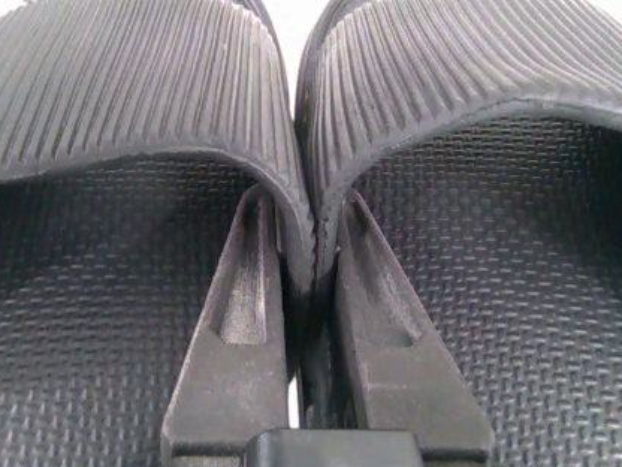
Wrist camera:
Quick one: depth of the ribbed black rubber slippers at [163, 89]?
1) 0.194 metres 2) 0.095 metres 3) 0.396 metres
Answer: 2
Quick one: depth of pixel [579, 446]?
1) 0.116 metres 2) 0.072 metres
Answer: 1
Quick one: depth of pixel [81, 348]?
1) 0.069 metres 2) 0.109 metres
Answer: 2
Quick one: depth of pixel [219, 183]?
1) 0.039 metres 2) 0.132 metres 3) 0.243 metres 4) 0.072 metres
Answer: 2
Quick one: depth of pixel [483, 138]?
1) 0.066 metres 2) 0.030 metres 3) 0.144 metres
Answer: 3
